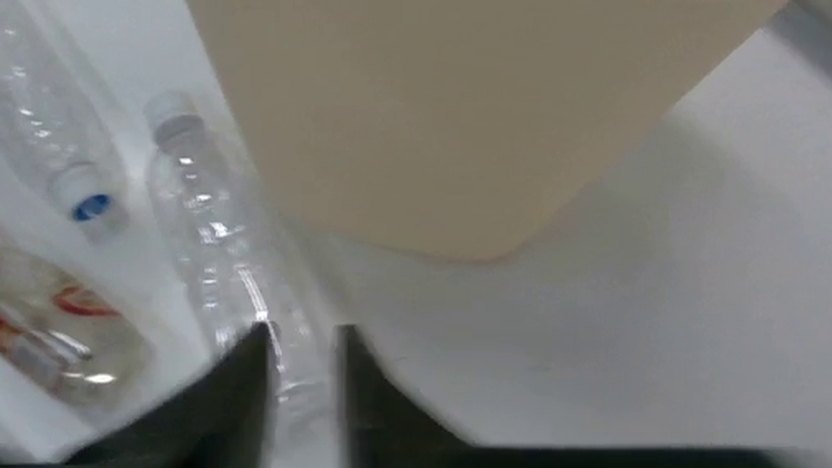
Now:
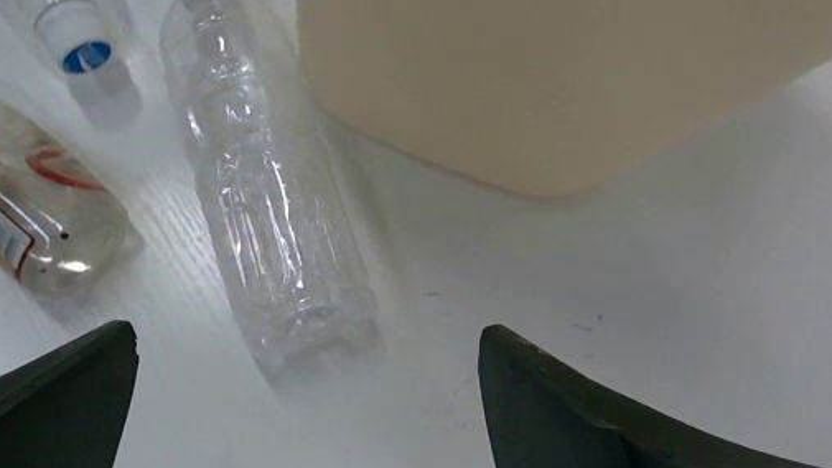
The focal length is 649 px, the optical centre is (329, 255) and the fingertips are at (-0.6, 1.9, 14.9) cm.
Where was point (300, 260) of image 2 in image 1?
[279, 347]
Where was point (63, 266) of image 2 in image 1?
[91, 379]
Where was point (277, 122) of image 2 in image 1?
[248, 238]
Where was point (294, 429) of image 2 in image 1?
out of view
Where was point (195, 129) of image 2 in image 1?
[182, 253]
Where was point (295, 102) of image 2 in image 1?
[264, 219]
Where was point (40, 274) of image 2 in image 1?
[72, 389]
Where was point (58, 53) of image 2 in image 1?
[69, 207]
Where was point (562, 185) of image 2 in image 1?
[493, 252]
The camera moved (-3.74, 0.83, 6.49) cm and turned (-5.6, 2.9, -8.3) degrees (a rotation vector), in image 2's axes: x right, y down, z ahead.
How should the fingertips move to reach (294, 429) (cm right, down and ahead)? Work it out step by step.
Same point in image 1: out of view, so can't triangulate
Estimated depth ~ 31.2 cm
Right of the camera = (x - centre x) * depth / focal length = (294 - 329) * 31.2 / 649 = -1.7 cm
Down from the camera = (y - centre y) * depth / focal length = (429 - 255) * 31.2 / 649 = 8.4 cm
From the fingertips = (right, down, depth) - fingertips = (-1.7, 8.4, 31.2) - (-0.6, 1.9, 14.9) = (-1.1, 6.5, 16.3) cm
Would the fingertips close on that exact spot? no
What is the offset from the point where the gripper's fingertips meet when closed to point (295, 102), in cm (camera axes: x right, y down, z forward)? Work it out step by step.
Same point in image 1: (264, 219)
Lens distortion: small
Corrected for the turn = (264, 219) rotated by (5.6, -2.9, 8.3) degrees = (240, 143)
Shift in x = 240 - 295 = -55 px
Pixels from centre = 240 - 329 = -89 px
Depth = (focal length * move right - pixels from centre * move ahead) / shift = (649 * (-3.74) - (-89) * 6.49) / (-55) = (-2427.26 - (-577.61)) / (-55) = -1849.65 / (-55) = 33.6 cm
Right of the camera = (x - centre x) * depth / focal length = (295 - 329) * 33.6 / 649 = -1.8 cm
Down from the camera = (y - centre y) * depth / focal length = (102 - 255) * 33.6 / 649 = -7.9 cm
From the fingertips = (right, down, depth) - fingertips = (-1.8, -7.9, 33.6) - (-0.6, 1.9, 14.9) = (-1.2, -9.8, 18.7) cm
Would the fingertips close on that exact spot? no
